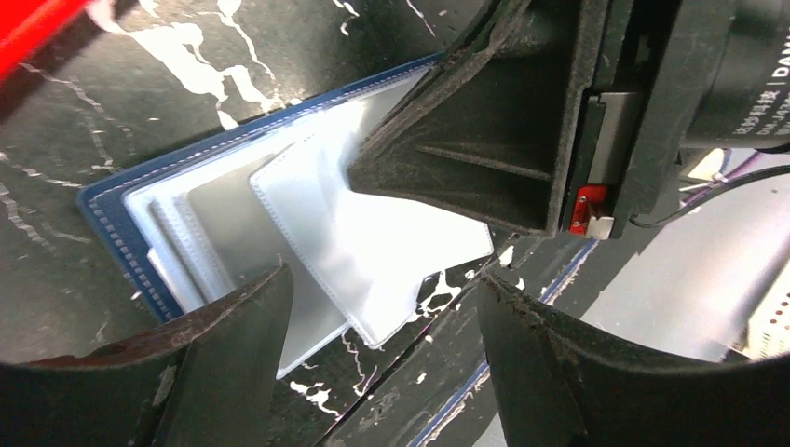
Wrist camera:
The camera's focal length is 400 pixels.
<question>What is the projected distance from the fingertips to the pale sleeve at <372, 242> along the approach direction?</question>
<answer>38 mm</answer>
